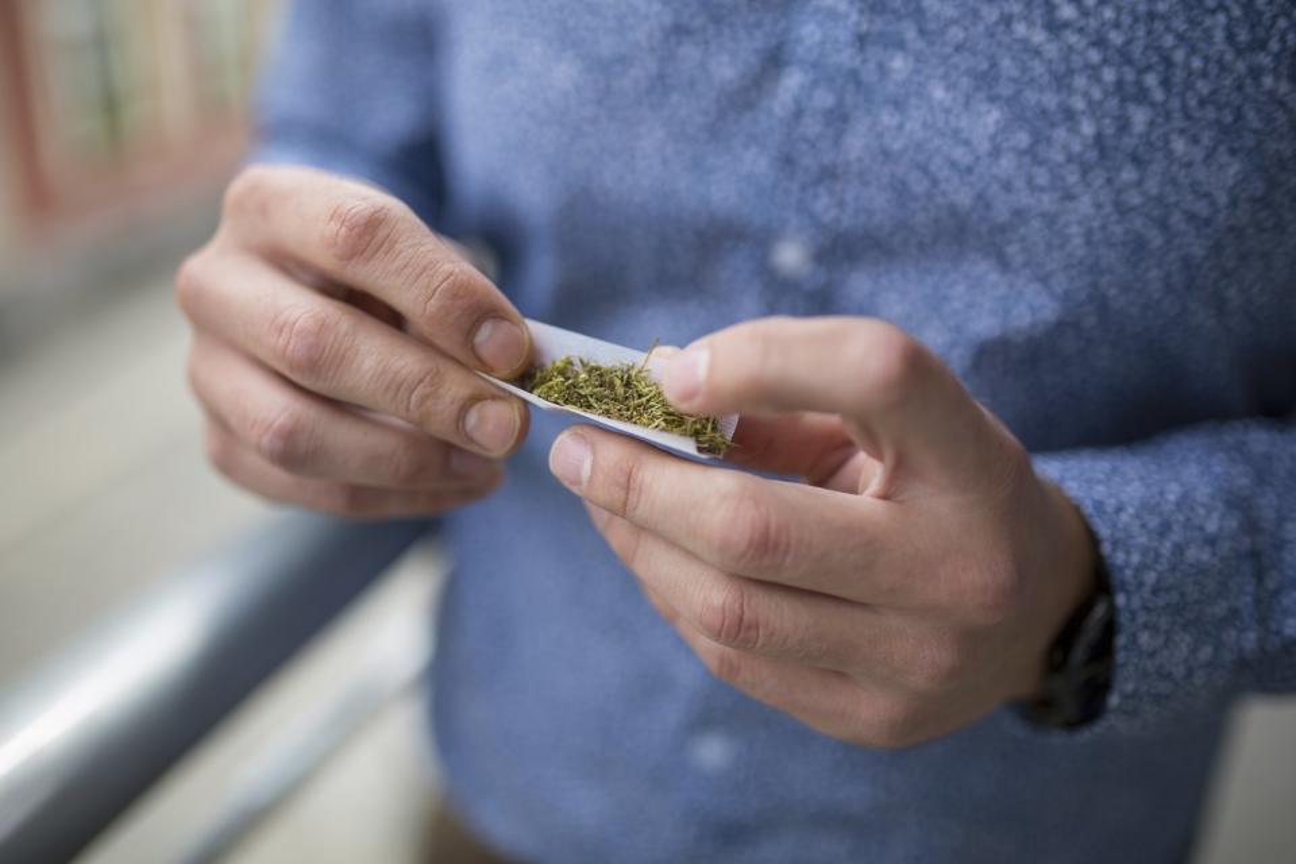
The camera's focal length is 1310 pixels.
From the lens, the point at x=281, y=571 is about 0.34 metres away.
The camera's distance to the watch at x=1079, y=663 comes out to 0.28 metres.
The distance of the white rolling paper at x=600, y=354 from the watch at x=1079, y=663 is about 0.12 metres.
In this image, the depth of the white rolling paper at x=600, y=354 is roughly 0.28 metres.
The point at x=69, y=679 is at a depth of 0.29 metres.
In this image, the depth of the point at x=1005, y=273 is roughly 0.30 metres.
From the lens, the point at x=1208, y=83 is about 0.27 metres away.
